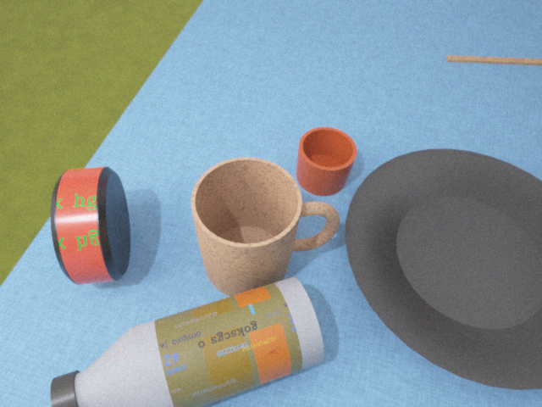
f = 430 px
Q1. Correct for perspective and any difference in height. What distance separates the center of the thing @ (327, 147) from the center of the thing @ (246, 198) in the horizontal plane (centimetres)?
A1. 11.6

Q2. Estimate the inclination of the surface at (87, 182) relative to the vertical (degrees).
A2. 81

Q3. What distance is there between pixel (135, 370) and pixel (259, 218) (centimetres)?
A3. 15.8

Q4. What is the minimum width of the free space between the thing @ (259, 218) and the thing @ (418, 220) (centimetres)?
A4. 1.9

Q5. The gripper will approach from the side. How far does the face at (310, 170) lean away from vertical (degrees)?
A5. 1

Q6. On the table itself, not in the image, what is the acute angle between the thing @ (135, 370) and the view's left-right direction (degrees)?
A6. 20

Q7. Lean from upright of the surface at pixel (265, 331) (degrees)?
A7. 74

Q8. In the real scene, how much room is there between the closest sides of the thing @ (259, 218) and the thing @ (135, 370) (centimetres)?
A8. 0.5

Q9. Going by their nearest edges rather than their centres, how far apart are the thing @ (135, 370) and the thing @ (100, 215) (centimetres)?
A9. 4.0

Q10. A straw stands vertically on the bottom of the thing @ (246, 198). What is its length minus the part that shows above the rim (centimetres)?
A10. 8.5

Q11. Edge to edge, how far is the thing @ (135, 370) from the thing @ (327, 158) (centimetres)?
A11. 10.4

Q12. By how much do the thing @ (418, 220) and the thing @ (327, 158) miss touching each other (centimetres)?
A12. 1.4

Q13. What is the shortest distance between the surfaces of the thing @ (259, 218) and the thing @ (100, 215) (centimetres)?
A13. 5.7

